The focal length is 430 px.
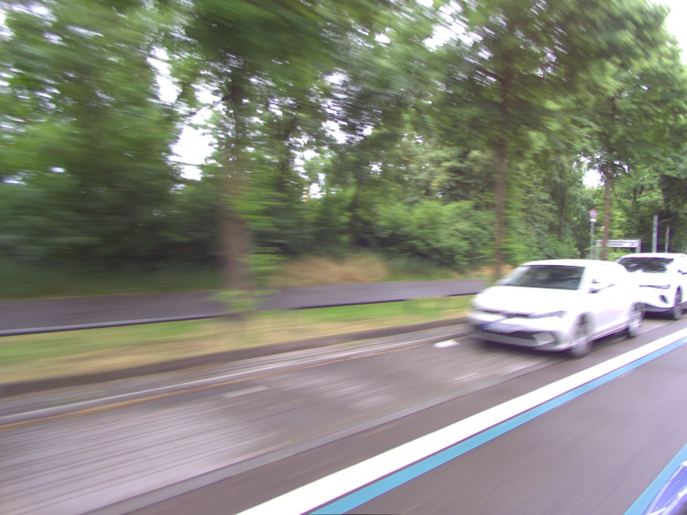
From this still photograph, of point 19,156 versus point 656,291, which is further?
point 19,156

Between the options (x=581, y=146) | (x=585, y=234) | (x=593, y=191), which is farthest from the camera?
(x=585, y=234)

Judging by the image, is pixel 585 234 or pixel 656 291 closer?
pixel 656 291

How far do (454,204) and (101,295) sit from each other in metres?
16.5

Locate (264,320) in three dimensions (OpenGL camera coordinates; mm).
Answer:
(-1341, -1035, -7316)

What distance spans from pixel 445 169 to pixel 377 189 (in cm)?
729

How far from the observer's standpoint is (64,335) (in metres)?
6.01

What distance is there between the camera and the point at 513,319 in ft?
20.9

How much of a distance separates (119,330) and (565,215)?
4888 cm

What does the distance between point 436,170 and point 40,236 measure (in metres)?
21.2

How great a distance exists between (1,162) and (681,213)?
5277 centimetres

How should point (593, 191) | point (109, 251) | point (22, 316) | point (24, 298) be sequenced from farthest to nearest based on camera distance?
point (593, 191) > point (109, 251) > point (24, 298) > point (22, 316)

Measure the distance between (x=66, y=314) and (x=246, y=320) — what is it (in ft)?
11.1

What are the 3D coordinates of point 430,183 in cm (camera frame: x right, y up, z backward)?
(577, 474, -2807)

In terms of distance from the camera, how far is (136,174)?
1094 centimetres

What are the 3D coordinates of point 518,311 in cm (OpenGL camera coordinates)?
(267, -79, -644)

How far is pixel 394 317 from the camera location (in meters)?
8.10

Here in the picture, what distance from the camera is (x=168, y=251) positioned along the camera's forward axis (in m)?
13.8

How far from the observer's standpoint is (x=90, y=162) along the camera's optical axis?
10967mm

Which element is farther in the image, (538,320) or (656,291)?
(656,291)

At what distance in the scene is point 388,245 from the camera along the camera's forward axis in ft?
63.2

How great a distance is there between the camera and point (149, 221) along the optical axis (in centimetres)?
1200

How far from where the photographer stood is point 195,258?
12.2m
